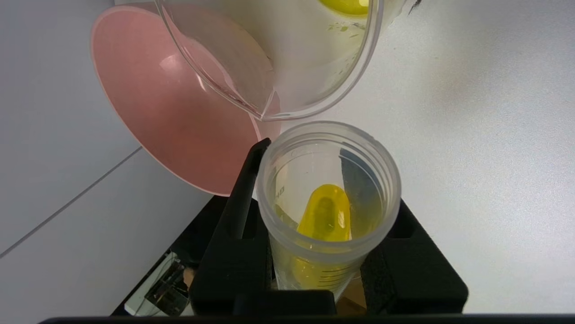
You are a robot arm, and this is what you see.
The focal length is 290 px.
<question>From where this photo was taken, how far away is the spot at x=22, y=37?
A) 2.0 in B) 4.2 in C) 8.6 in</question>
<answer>C)</answer>
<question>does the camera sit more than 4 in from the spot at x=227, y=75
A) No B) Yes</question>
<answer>B)</answer>
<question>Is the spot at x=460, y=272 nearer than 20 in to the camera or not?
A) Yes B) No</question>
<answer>A)</answer>
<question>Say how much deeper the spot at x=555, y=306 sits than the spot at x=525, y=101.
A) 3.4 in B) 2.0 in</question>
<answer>A)</answer>
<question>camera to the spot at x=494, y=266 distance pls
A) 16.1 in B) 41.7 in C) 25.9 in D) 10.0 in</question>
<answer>D)</answer>
